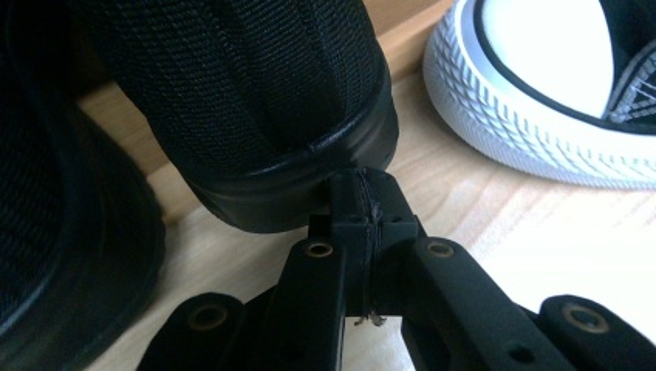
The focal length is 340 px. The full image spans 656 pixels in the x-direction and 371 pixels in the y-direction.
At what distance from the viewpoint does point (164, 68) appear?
0.086 meters

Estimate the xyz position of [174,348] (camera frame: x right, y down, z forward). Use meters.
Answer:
(-0.024, 0.025, 0.051)

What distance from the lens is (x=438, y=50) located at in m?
0.126

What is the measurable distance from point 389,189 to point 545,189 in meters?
0.087

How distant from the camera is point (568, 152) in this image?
0.379 feet

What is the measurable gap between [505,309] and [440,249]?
2.1 cm

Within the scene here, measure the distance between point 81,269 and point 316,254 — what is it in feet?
0.225

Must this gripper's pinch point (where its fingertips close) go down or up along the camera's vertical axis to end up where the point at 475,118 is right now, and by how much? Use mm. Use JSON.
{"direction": "up", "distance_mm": 31}

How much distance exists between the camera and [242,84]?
0.093 m

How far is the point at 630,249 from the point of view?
128 mm

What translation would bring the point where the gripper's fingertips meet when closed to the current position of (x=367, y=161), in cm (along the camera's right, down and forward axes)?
(0.3, -1.5, 0.0)

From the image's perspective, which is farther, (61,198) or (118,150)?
(118,150)

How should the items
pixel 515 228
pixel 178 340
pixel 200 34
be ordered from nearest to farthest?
pixel 178 340 → pixel 200 34 → pixel 515 228

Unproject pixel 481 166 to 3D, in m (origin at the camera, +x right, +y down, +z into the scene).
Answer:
(0.067, -0.008, 0.144)

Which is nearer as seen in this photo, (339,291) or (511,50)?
(339,291)

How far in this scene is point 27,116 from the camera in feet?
0.316

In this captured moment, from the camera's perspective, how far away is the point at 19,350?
8.3 cm

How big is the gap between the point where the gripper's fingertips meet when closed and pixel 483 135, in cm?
5.5

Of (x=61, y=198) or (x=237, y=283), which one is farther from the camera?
(x=237, y=283)

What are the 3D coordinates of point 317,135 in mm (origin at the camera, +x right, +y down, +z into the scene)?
(-3, -17, 113)

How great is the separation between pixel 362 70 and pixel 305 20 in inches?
1.11

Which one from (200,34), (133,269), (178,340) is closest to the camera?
(178,340)

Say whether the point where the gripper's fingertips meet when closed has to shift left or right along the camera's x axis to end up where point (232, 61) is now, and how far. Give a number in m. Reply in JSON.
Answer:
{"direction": "left", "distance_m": 0.035}

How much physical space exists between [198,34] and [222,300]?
2.48 inches

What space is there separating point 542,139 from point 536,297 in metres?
0.059

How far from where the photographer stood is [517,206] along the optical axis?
0.137 meters

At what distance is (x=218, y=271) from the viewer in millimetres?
137
